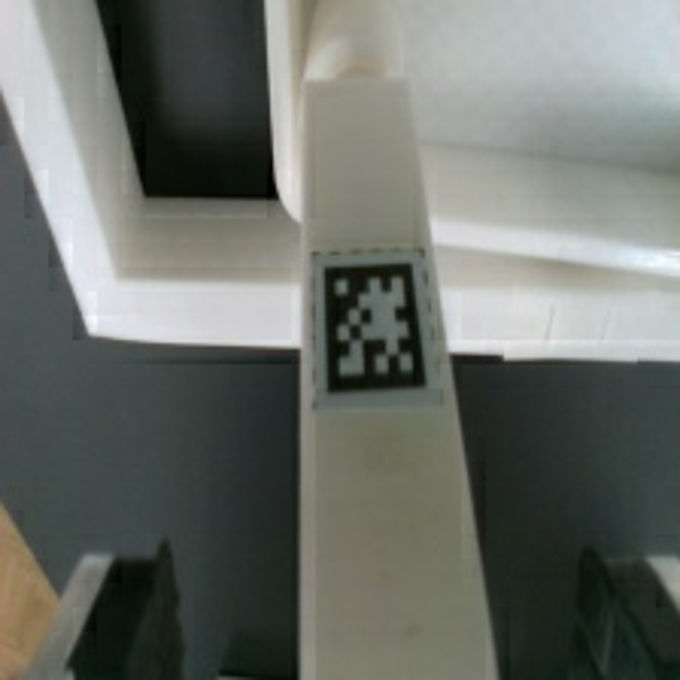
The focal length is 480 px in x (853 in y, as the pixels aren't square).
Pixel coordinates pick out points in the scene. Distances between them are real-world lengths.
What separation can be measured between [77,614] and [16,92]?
0.127 m

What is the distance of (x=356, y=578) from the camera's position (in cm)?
8.1

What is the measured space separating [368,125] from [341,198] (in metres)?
0.018

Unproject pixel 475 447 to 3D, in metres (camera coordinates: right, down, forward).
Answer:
(0.072, 0.035, 0.266)

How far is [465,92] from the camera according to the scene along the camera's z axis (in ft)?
0.572

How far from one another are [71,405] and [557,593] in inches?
12.38

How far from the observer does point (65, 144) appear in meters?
0.165

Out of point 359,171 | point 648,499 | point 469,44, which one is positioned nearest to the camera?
point 359,171

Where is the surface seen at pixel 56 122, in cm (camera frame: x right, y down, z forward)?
(-9.7, -4.0, 16.2)

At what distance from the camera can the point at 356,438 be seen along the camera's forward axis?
91mm

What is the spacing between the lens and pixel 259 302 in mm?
190

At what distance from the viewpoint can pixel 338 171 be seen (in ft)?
0.398

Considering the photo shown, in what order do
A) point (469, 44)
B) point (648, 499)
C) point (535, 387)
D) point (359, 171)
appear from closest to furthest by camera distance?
point (359, 171)
point (469, 44)
point (535, 387)
point (648, 499)

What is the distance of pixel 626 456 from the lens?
25.9 cm

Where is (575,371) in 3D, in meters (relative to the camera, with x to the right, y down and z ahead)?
(0.113, 0.010, 0.236)

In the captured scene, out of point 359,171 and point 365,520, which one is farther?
point 359,171

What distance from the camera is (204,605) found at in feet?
1.228

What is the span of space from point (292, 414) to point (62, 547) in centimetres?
20.9

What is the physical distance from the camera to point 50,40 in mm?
151

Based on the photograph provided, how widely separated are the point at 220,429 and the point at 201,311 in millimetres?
93

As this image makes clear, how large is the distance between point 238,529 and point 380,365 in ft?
0.816

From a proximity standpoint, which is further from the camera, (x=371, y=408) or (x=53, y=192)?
(x=53, y=192)

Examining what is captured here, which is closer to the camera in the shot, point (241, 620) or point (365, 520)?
point (365, 520)
